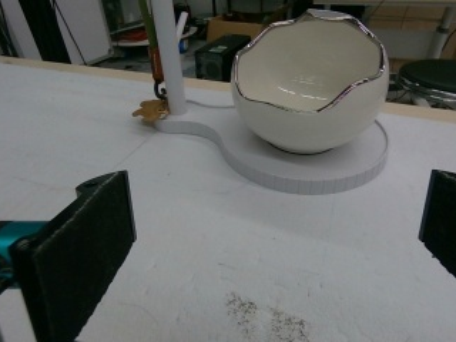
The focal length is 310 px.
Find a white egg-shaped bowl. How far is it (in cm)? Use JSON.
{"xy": [312, 79], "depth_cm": 31.1}
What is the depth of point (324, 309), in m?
0.178
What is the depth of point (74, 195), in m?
0.262
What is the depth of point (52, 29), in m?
1.237
